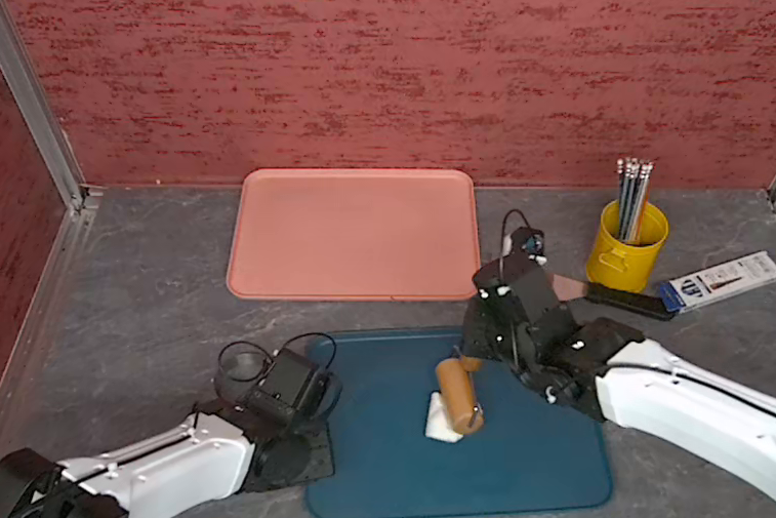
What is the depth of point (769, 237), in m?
1.19
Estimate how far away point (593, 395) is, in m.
0.62
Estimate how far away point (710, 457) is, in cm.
55.0
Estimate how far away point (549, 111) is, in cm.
114.7
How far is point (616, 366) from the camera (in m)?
0.61
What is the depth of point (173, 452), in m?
0.57
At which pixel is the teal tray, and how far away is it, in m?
(525, 452), 0.934 m
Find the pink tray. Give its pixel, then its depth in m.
(299, 233), 1.181 m
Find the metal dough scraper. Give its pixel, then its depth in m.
(605, 295), 1.085 m
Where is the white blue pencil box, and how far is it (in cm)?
(691, 289), 109.5 cm
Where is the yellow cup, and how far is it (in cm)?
(614, 263), 104.2 cm
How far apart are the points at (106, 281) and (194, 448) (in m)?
0.62
